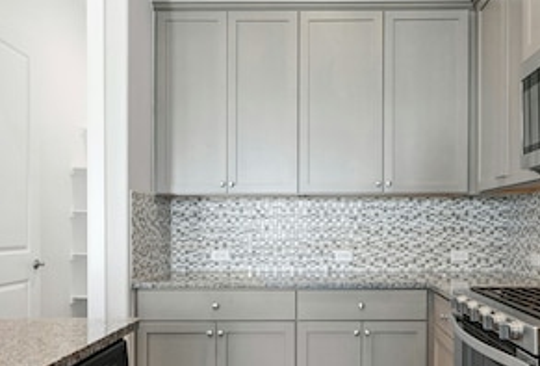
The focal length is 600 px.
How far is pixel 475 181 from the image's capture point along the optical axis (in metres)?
3.27

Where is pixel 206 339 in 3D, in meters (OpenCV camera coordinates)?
(-0.32, 0.80, 3.03)

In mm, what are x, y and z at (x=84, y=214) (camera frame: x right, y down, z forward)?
(-1482, 264, 4859)

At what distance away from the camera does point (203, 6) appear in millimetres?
3426

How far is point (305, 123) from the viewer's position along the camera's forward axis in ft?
11.1

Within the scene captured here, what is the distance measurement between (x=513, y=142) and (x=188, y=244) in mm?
1947

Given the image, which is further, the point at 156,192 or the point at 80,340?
the point at 156,192

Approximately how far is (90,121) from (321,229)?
58.3 inches

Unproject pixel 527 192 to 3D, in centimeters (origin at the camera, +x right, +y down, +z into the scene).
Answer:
(137, 5, 311)

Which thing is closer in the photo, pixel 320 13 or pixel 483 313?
pixel 483 313

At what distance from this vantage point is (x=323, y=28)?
341 centimetres

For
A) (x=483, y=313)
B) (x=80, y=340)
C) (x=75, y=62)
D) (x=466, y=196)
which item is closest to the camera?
(x=80, y=340)

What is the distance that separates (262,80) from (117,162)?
3.19ft

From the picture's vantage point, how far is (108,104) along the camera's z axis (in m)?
2.93

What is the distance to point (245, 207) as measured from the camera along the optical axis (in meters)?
3.63

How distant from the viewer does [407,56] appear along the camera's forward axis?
3385 mm

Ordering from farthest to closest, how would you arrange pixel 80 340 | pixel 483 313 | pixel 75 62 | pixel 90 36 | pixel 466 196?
pixel 75 62
pixel 466 196
pixel 90 36
pixel 483 313
pixel 80 340

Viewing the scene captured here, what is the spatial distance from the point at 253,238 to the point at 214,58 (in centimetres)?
107

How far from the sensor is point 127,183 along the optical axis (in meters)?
2.91

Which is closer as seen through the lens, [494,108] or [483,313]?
[483,313]

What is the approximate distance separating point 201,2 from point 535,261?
2.29 meters

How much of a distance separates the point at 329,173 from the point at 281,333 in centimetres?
93

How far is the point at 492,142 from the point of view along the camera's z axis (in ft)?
9.76
